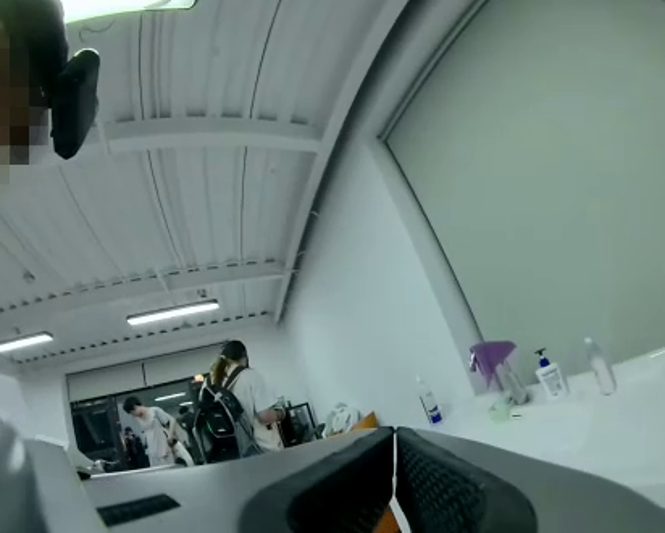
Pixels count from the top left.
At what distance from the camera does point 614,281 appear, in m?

roughly 0.459 meters

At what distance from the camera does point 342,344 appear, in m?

roughly 2.114 meters

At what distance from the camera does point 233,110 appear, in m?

roughly 1.581 meters

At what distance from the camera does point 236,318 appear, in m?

roughly 4.489 meters

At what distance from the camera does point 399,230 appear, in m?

roughly 1.277 meters

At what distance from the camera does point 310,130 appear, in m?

roughly 1.782 meters

